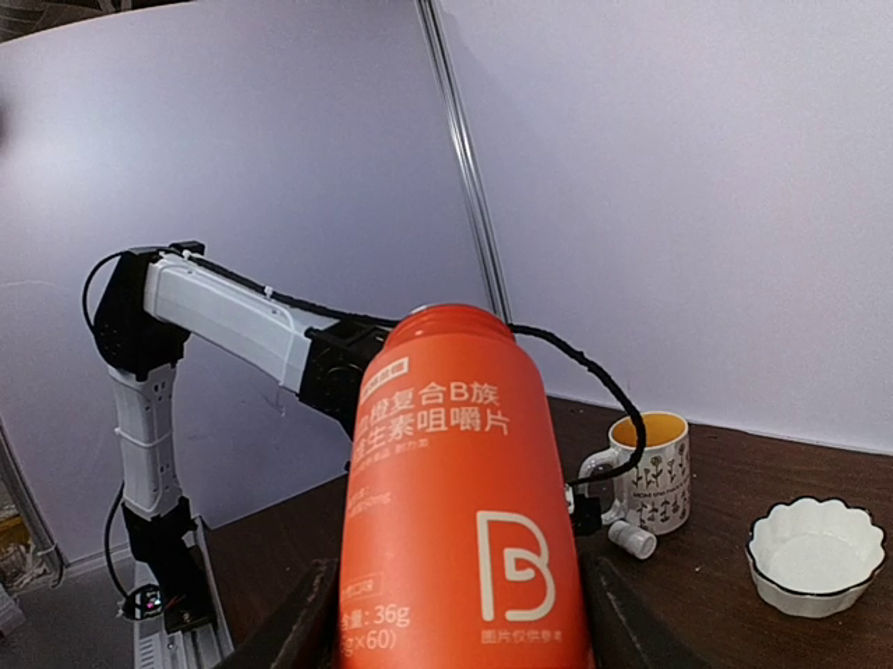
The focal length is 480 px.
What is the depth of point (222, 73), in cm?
69.0
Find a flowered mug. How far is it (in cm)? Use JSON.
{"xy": [652, 495], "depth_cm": 44.1}
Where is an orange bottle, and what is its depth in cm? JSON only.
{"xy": [461, 577], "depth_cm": 7.2}
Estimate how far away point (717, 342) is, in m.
0.642
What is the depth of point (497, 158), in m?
0.929
